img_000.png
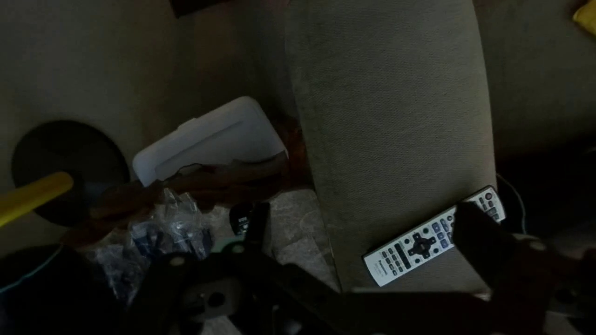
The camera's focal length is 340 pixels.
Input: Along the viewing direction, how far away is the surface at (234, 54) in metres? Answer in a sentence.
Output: Along the camera's viewing axis, the surface at (234, 54) is 1.044 m out.
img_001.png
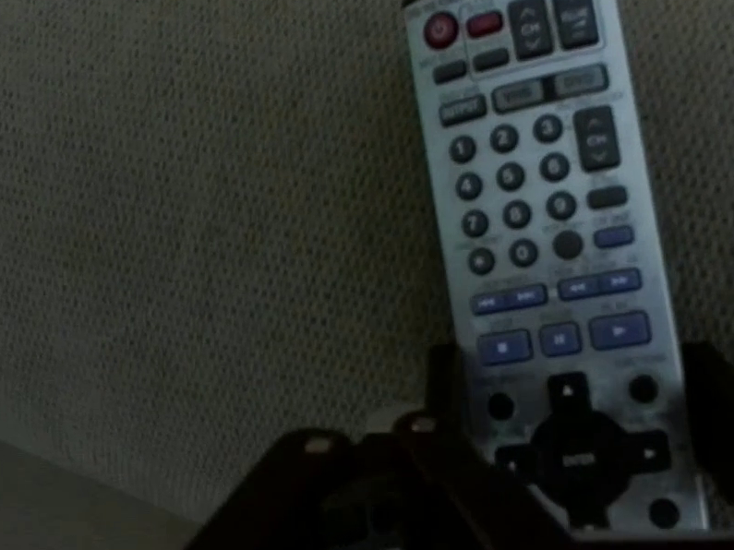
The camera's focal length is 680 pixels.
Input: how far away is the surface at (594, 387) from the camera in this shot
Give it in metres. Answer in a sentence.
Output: The surface at (594, 387) appears at a camera distance of 0.149 m.
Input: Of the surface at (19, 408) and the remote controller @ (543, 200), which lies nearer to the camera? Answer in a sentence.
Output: In the comparison between the surface at (19, 408) and the remote controller @ (543, 200), the closer to the camera is the remote controller @ (543, 200).
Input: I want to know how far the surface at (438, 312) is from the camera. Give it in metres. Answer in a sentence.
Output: Measured from the camera, the surface at (438, 312) is 0.183 m away.
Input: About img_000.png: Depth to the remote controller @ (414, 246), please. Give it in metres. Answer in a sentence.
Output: Along the camera's viewing axis, the remote controller @ (414, 246) is 0.460 m out.
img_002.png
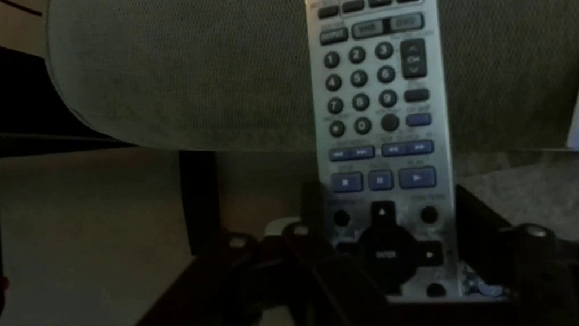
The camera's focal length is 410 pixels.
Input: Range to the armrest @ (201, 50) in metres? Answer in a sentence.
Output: Measured from the camera, the armrest @ (201, 50) is 0.328 m away.
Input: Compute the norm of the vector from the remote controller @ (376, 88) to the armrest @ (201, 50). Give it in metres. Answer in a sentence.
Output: A string stretched from the remote controller @ (376, 88) to the armrest @ (201, 50) would measure 0.207 m.
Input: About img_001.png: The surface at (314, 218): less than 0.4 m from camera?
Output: Yes
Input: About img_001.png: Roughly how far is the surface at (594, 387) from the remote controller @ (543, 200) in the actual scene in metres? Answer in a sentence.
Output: From the surface at (594, 387) to the remote controller @ (543, 200) it is 0.045 m.
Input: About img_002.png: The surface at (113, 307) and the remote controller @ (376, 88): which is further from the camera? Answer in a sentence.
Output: Between the surface at (113, 307) and the remote controller @ (376, 88), the more distant from the lens is the surface at (113, 307).
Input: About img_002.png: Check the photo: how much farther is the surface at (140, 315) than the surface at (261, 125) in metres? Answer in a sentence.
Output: Behind the surface at (261, 125), at a greater camera distance, sits the surface at (140, 315), by 0.806 m.
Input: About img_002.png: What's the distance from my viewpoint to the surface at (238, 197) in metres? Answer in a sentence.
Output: The estimated depth of the surface at (238, 197) from the camera is 1.067 m.
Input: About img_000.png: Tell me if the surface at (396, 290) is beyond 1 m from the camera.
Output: No
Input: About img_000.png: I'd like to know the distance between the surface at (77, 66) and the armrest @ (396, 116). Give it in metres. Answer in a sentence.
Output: The Euclidean distance from the surface at (77, 66) to the armrest @ (396, 116) measures 1.022 m.
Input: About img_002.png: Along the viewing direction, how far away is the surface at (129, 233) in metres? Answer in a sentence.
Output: From the lens, the surface at (129, 233) is about 1.153 m away.
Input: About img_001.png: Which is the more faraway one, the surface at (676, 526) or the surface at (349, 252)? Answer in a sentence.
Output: As for the surface at (676, 526) and the surface at (349, 252), the farther away is the surface at (349, 252).
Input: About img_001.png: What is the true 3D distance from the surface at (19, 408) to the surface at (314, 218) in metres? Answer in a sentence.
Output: Measured point to point, the surface at (19, 408) and the surface at (314, 218) are 0.139 m apart.
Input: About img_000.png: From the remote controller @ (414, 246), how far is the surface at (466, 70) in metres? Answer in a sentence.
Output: The distance of the remote controller @ (414, 246) from the surface at (466, 70) is about 0.239 m.
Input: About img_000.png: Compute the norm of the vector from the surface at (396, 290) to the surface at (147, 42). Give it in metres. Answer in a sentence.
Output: The straight-line distance between the surface at (396, 290) and the surface at (147, 42) is 0.972 m.
